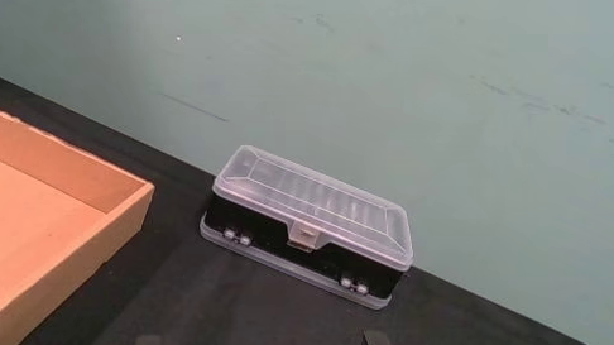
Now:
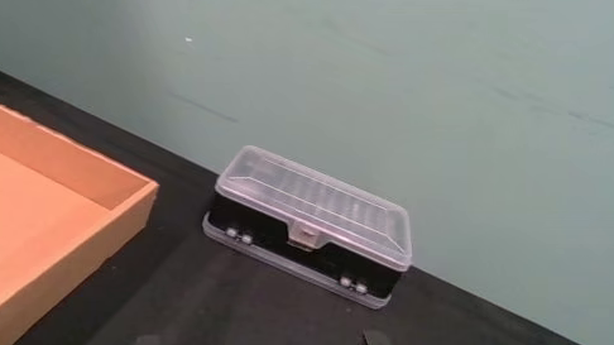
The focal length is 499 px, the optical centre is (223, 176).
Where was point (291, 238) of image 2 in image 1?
[290, 239]
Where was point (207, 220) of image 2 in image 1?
[204, 222]
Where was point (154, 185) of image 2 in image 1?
[150, 186]
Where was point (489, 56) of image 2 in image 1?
[481, 53]
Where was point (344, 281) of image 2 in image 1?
[344, 281]
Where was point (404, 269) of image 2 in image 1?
[405, 269]
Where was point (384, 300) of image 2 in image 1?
[385, 300]
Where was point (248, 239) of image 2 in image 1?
[246, 241]
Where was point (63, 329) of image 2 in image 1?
[60, 337]
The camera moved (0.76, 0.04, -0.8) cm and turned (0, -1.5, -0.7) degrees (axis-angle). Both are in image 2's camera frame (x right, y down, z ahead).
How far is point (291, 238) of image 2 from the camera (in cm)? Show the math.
Match in image 1: (290, 239)
Lens distortion: small
With the camera's turn undone = (290, 239) rotated by (0, 1.5, 0.7) degrees = (303, 240)
Shift in x = 303 - 291 = 12 px
Pixels from centre = 303 - 223 = 80 px
Depth = (focal length × move right - pixels from centre × move ahead) / shift = (499 × 0.76 - 80 × (-0.8)) / 12 = (379.24 - (-64)) / 12 = 443.24 / 12 = 36.9 cm
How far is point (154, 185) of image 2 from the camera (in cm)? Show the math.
Match in image 1: (150, 186)
Lens distortion: small
With the camera's turn undone = (150, 186) rotated by (0, 1.5, 0.7) degrees = (163, 185)
Shift in x = 163 - 154 = 9 px, too small to triangulate
Estimated depth ≈ 36.0 cm
